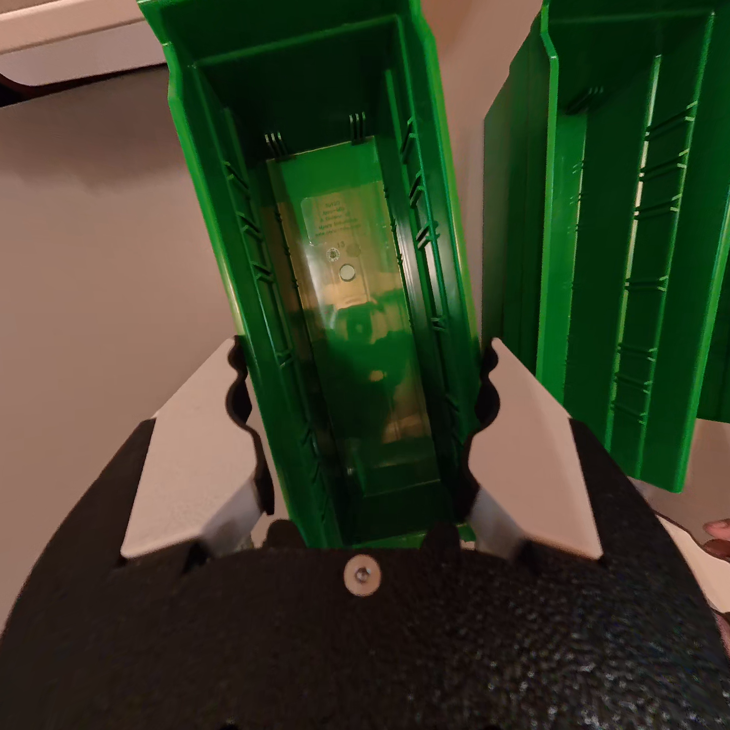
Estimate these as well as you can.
how far is it the spot at pixel 66,114 to the spot at pixel 34,135
1: 4.7in 2: 2.3in 3: 1.2in
Answer:
3: 1.2in
does the camera sit more than 6in from the spot at pixel 148,283
1: Yes 2: No
Answer:
1: Yes
How much farther from the camera is the spot at pixel 66,114 than the spot at pixel 28,17?
1: 6.1in 2: 3.8in
Answer:
2: 3.8in
How far off is the spot at pixel 668,20 from whoever took this picture?
1: 11.6in 2: 38.2in 3: 21.0in 4: 6.4in
Answer:
4: 6.4in
